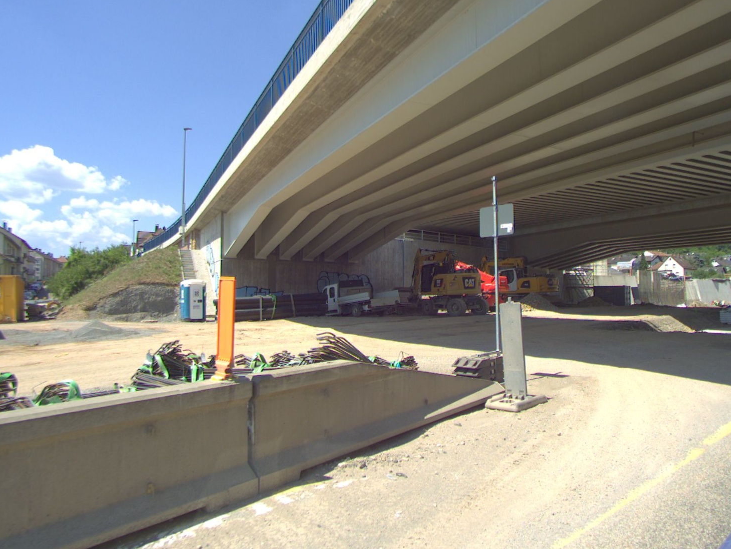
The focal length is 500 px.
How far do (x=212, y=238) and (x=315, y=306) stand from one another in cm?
992

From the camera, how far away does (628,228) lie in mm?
40469

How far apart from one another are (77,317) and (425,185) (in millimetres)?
21951

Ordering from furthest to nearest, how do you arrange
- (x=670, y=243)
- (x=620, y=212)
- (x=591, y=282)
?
1. (x=591, y=282)
2. (x=670, y=243)
3. (x=620, y=212)

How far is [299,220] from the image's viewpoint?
31.1 metres

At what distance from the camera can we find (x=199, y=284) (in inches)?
1090

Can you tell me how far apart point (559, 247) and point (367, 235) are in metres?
23.8

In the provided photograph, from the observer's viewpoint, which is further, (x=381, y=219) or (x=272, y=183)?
(x=381, y=219)

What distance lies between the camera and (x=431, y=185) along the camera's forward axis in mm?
21024

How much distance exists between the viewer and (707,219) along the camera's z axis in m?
35.1

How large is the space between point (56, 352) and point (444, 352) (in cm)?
1169

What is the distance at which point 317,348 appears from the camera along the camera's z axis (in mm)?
14025

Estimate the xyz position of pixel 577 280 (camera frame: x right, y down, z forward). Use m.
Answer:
(24.00, 0.70, 56.50)

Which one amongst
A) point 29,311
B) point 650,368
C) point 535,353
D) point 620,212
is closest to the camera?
point 650,368

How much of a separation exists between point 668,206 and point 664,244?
1256 cm

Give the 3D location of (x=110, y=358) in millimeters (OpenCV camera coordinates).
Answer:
(-7033, 2214, 13512)

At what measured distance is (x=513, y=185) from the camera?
875 inches

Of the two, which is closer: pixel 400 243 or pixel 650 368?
pixel 650 368

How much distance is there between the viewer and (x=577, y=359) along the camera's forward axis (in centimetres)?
961

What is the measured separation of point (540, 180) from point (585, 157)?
14.6ft

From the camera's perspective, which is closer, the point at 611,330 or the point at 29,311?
the point at 611,330

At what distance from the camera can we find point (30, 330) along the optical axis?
2089 cm

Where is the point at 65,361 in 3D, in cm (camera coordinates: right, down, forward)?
(-814, 228, 1332)
